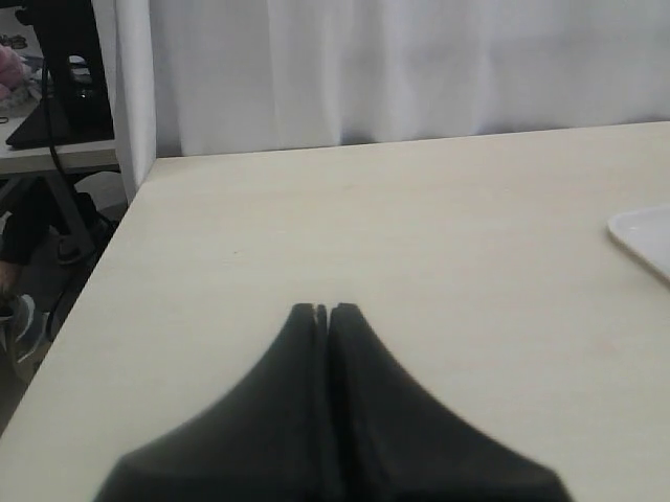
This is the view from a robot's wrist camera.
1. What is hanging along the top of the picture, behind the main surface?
A pale curtain
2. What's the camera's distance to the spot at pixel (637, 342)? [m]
The camera is separated from the spot at pixel (637, 342) by 0.366 meters.
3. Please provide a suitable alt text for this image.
A dark gripper extends over a largely empty, light-coloured table in front of a pale curtain.
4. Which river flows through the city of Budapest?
The Danube
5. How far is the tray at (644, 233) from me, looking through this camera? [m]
Seen from the camera, the tray at (644, 233) lies at a depth of 0.473 meters.
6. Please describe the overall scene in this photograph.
A light-coloured, mostly empty table fills most of the view, with the dark jaws of a gripper reaching in from the bottom edge. The edge of a flat white object is visible at the right, and a pale curtain hangs behind the table. At the left, past the curtain, there is another surface with dark equipment and some cluttered items.
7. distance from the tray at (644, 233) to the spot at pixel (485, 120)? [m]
As the crow flies, the tray at (644, 233) to the spot at pixel (485, 120) is 0.260 meters.
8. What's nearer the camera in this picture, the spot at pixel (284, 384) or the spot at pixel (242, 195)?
Comparing the spot at pixel (284, 384) and the spot at pixel (242, 195), the smaller distance from the camera belongs to the spot at pixel (284, 384).
